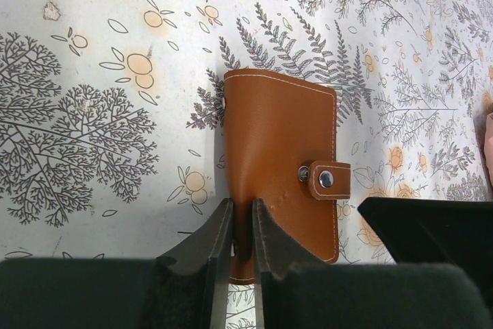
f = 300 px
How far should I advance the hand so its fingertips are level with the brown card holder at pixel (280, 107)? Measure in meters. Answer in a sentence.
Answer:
Looking down the gripper's axis, the fingertips are behind the brown card holder at pixel (280, 107) by 0.041m.
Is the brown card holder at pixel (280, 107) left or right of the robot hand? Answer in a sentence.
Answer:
The side of the gripper that the brown card holder at pixel (280, 107) is on is the right.
